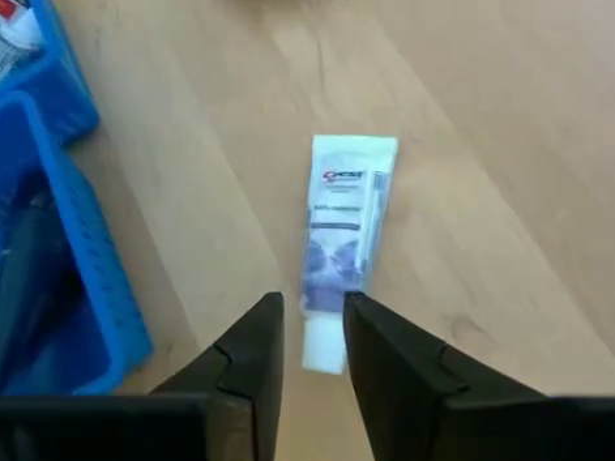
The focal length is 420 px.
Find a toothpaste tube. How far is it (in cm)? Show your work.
Location: (354, 159)
Opposite edges: (334, 373), (356, 136)
Span in the image = √((356 − 334)² + (373 − 136)²) = 238 px
Real span ≈ 10.0 cm
Distance from the camera = focal length × real span / span in the image = 420 × 10.0 / 238 = 17.6 cm
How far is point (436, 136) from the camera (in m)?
0.184
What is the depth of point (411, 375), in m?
0.066
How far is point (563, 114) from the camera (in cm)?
17.7
